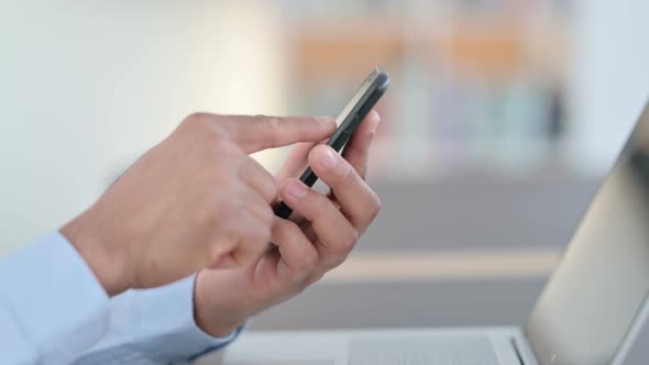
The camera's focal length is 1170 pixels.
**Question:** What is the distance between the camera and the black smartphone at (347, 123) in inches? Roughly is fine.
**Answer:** 34

